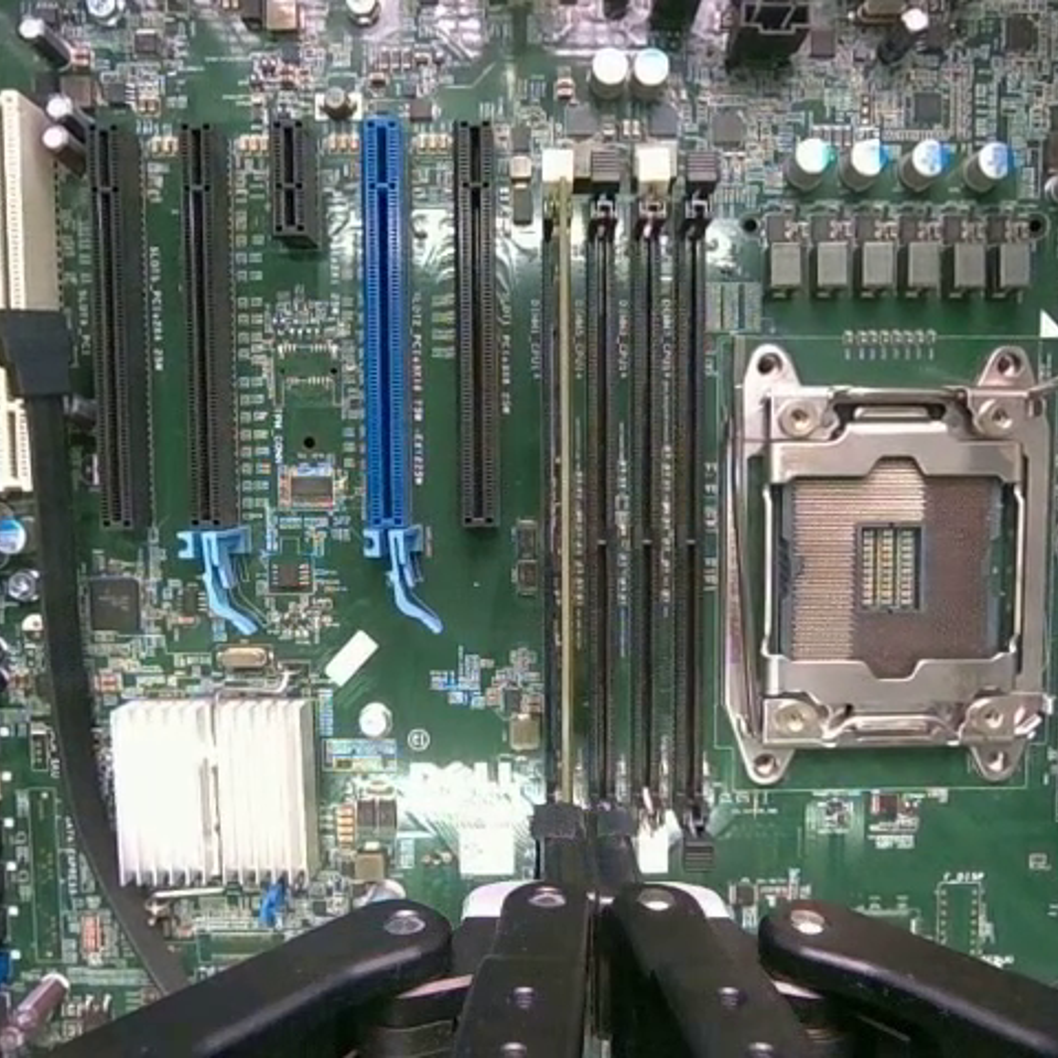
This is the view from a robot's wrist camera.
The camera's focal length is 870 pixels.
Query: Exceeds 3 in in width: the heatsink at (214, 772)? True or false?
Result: false
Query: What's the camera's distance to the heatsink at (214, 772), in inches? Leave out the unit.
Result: 7.8
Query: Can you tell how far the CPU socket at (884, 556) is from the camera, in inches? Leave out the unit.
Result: 8.0
